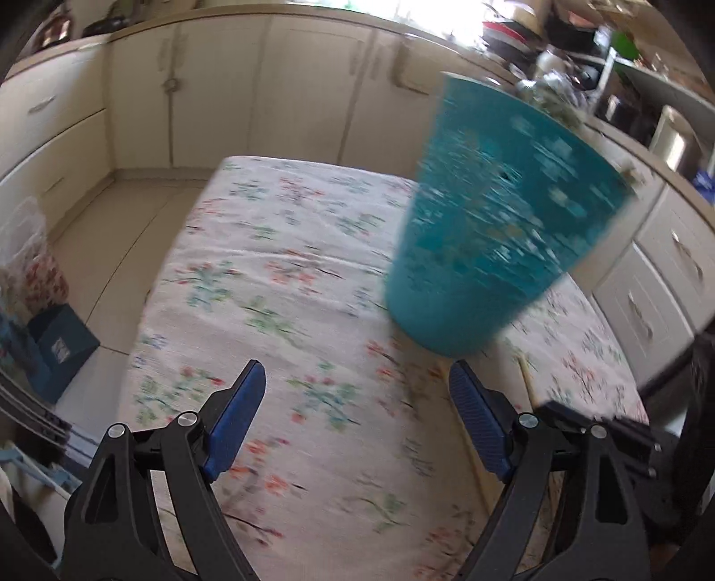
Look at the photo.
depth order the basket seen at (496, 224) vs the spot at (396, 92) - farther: spot at (396, 92)
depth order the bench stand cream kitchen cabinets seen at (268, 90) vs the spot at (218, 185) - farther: bench stand cream kitchen cabinets seen at (268, 90)
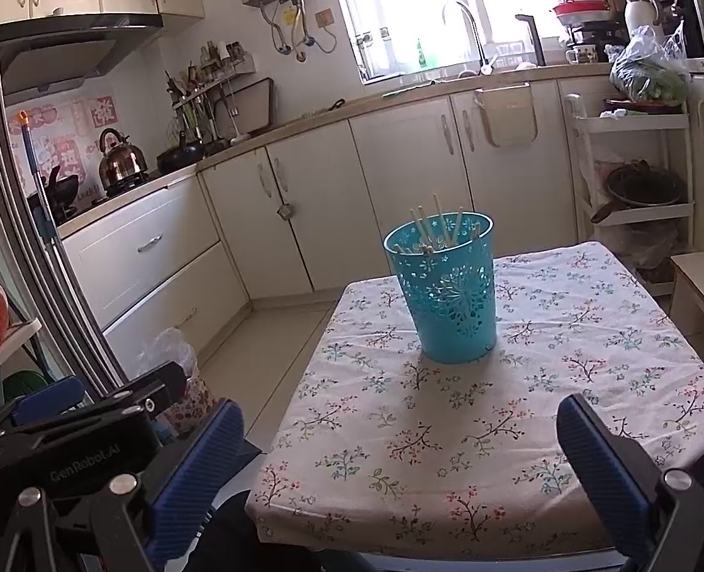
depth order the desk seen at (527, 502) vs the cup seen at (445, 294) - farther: cup
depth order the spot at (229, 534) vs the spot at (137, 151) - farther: spot at (137, 151)
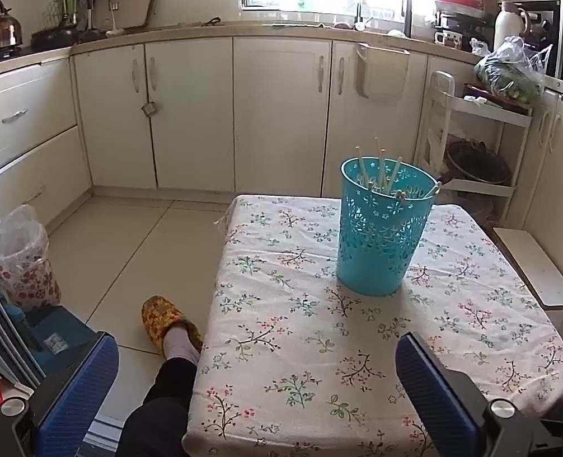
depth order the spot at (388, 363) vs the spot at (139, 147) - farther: spot at (139, 147)
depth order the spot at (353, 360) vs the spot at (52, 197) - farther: spot at (52, 197)
